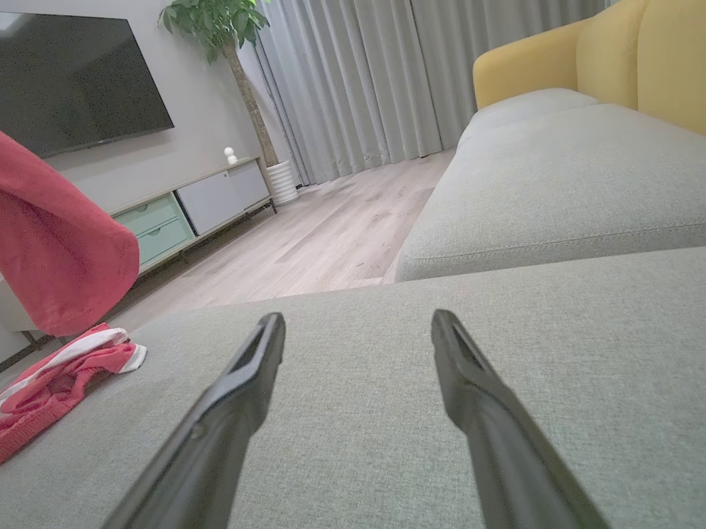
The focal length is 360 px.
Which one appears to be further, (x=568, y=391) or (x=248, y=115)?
(x=248, y=115)

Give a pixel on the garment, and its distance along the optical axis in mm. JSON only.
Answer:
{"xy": [28, 220], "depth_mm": 335}

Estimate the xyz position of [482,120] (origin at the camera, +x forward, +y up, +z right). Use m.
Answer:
(1.833, 0.707, 0.636)

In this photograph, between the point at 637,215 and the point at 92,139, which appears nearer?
the point at 637,215

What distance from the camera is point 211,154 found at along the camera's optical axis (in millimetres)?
3088

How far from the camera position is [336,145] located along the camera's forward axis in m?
3.889

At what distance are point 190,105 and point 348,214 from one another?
1.671m

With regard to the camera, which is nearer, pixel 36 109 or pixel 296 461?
pixel 296 461

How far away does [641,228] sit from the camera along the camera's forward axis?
464 millimetres

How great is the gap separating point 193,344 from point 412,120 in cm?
347.3

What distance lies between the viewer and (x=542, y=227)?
1.724 ft

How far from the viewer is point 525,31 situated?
2944 millimetres

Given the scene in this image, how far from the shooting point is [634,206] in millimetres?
486

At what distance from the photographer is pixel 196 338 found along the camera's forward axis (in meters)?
0.453

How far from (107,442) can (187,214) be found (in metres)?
2.272

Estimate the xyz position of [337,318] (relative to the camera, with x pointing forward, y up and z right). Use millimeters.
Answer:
(383, -58, -16)

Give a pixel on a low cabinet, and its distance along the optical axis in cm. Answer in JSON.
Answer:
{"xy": [198, 206], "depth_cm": 243.4}

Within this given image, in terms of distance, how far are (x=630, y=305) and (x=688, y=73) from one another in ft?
3.032

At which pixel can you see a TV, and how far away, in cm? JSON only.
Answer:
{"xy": [36, 74], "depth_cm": 193.2}

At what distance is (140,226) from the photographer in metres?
2.075
